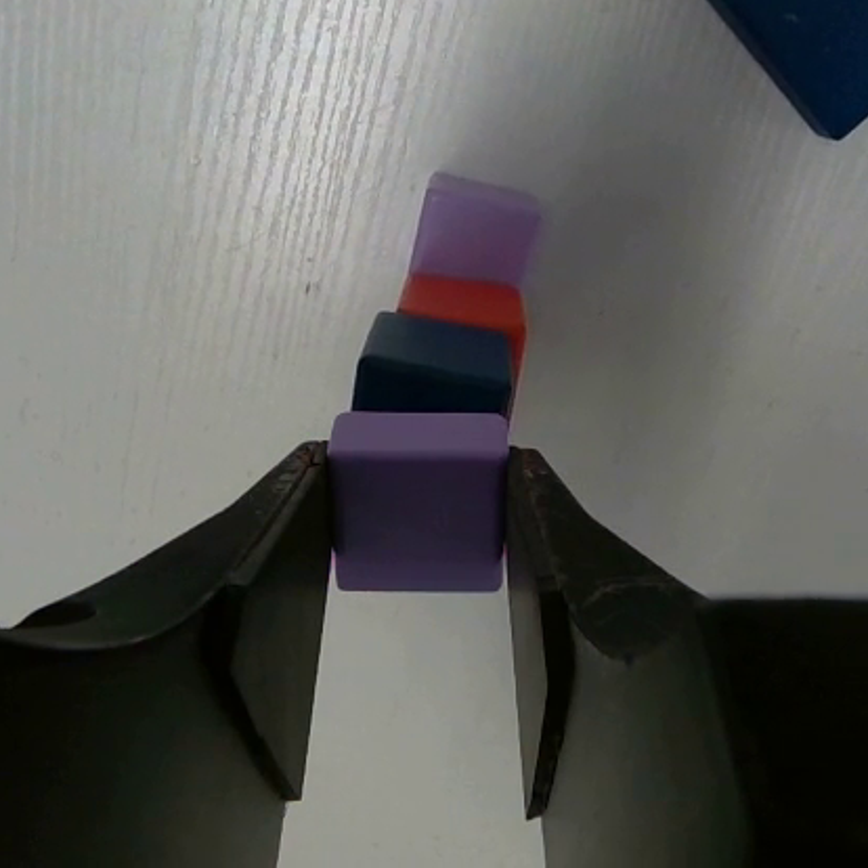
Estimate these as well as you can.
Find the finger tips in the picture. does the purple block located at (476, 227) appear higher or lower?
Higher
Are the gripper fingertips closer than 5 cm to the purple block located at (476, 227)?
No
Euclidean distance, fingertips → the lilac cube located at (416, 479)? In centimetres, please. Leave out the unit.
1.3
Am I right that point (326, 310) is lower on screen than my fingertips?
No
